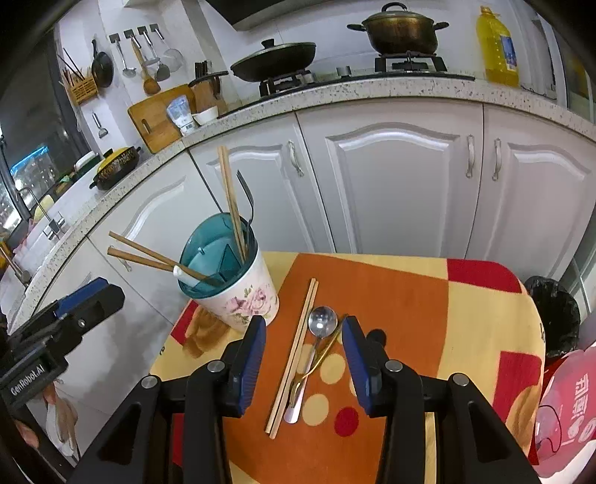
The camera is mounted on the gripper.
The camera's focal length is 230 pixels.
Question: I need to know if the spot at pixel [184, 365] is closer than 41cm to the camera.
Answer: yes

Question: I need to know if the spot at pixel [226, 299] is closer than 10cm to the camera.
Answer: no

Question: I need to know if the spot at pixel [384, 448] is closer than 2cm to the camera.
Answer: no

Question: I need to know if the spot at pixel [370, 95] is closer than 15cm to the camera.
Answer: no

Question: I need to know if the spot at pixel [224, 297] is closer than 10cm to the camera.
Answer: no

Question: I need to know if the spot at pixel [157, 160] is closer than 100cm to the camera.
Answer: yes

